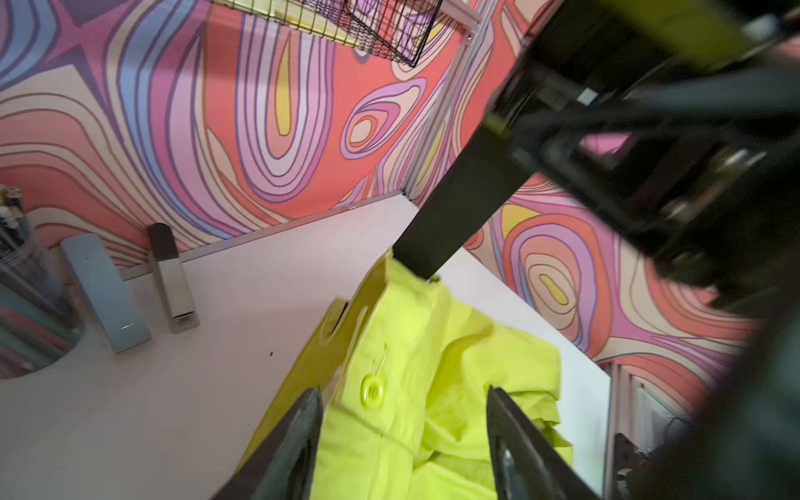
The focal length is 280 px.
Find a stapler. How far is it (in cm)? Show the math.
Position in the image: (173, 286)
Endpoints: (154, 223), (186, 329)
Apparent span = √((186 − 154)² + (329 − 223)²) = 111 px
Real span ≈ 15.6 cm
Depth = focal length × real span ÷ apparent span = 280 × 15.6 ÷ 111 = 39.4 cm
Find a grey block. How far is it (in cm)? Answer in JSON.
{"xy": [103, 294], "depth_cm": 32.6}
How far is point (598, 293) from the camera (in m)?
0.688
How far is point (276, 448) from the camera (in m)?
0.069
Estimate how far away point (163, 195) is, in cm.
41.1
